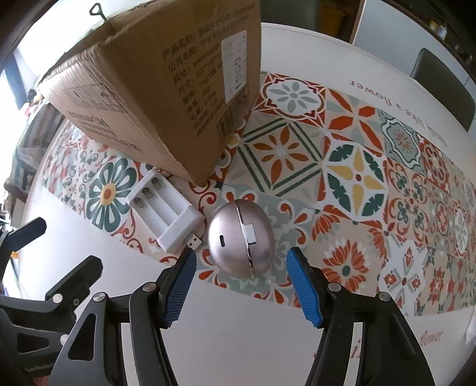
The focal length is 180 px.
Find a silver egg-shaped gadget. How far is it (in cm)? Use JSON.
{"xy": [240, 237], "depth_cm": 12.9}
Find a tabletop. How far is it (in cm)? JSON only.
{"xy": [253, 341], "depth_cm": 13.1}
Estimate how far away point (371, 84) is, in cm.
22.0
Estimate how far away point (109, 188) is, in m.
0.182
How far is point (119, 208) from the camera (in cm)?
17.4
